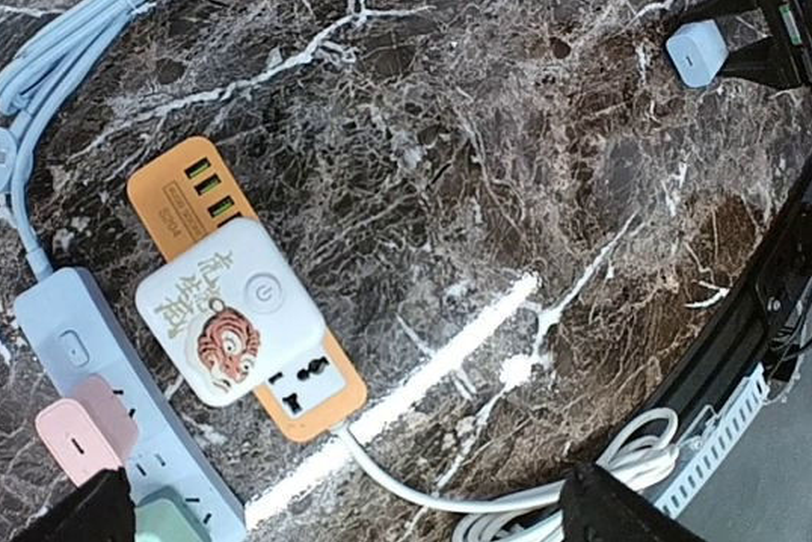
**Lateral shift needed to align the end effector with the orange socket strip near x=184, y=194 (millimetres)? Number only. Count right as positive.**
-78

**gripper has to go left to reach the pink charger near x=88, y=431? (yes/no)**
Yes.

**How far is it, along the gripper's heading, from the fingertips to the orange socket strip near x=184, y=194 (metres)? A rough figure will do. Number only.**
0.16

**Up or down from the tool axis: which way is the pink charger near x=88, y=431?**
down

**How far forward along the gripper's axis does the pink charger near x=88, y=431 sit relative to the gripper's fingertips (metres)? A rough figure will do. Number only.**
0.08

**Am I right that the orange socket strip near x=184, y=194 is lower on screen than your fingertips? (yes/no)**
No.

